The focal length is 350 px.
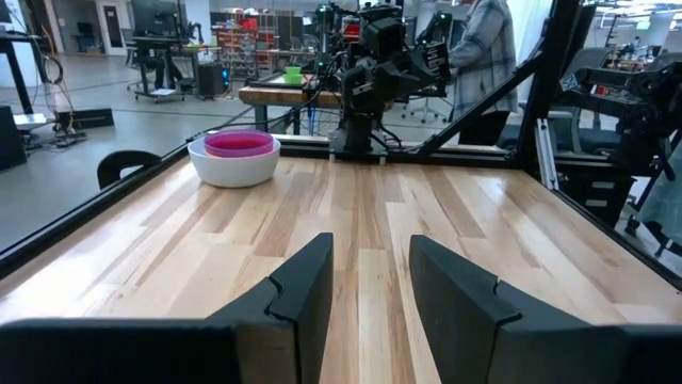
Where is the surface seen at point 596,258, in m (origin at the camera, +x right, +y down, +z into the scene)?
(0.323, 0.080, 0.437)

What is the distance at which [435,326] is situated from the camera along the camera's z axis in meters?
0.086

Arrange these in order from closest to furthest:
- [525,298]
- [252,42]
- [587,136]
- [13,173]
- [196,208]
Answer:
[525,298]
[196,208]
[587,136]
[13,173]
[252,42]

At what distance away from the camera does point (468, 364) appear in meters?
0.070

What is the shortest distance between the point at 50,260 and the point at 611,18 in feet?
16.697

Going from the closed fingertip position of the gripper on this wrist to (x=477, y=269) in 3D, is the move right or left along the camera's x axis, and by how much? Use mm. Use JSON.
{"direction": "right", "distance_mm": 21}

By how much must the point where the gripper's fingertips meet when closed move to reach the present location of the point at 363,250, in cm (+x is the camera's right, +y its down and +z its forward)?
(1.5, 4.9, 32.4)

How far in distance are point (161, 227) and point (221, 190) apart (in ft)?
0.444

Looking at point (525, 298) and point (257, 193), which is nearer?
point (525, 298)

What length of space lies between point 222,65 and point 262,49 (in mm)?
638

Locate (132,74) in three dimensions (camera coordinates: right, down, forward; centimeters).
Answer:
(-323.6, -186.5, 523.9)

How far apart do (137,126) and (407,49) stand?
4.217m

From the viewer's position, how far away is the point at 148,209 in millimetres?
500

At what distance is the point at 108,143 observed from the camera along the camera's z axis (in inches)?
133.38

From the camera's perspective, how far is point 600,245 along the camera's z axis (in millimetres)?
468

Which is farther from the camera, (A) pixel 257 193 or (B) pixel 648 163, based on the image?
(B) pixel 648 163

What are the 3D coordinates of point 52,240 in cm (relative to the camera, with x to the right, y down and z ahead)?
(-35.2, 5.4, 41.2)

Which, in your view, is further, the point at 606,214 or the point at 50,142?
the point at 50,142

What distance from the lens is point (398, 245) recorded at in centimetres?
44.5

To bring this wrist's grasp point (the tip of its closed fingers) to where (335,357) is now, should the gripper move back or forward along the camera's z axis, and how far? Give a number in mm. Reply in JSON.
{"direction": "forward", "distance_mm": 174}

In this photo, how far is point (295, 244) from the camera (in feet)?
1.431

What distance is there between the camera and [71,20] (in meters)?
4.889

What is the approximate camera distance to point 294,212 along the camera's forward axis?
517mm

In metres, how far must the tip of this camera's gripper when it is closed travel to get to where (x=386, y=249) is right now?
0.335

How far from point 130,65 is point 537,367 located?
6038mm

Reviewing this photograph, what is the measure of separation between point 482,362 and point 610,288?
1.392 ft

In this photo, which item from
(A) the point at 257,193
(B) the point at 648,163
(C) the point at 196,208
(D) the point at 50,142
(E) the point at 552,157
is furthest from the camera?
(D) the point at 50,142
